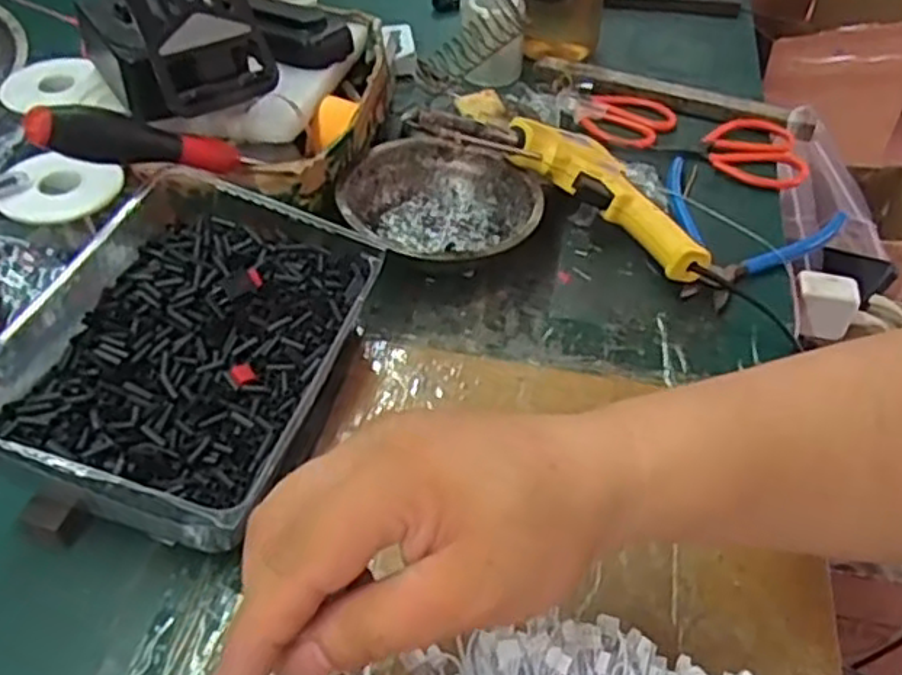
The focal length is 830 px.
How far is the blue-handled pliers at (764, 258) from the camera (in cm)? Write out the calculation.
Opposite edges: (667, 170), (843, 229)
Actual size parallel to the image plane ≈ 12.6 cm
Size in pixels = √((843 − 667)² + (229 − 170)²) = 186 px
Depth = focal length × actual size ÷ size in pixels = 830 × 12.6 ÷ 186 = 56.2 cm
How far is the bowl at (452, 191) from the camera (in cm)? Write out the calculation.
Opposite edges: (341, 179), (534, 232)
Actual size parallel to the image plane ≈ 13.1 cm
Size in pixels = √((534 − 341)² + (232 − 179)²) = 200 px
Depth = focal length × actual size ÷ size in pixels = 830 × 13.1 ÷ 200 = 54.4 cm
